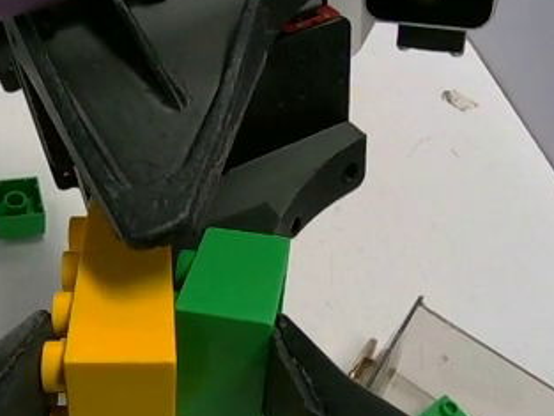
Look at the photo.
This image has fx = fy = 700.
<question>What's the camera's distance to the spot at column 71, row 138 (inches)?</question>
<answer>5.2 inches.</answer>
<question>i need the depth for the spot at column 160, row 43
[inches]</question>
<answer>6.1 inches.</answer>
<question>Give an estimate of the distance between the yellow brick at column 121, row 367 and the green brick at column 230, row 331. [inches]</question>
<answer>0.9 inches.</answer>
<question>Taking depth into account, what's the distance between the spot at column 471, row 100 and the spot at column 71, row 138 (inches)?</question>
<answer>21.4 inches.</answer>
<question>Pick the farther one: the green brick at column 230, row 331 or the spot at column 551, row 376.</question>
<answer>The spot at column 551, row 376.</answer>
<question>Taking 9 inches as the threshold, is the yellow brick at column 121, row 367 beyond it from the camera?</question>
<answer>No.</answer>
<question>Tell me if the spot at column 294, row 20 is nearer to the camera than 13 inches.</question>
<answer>Yes.</answer>
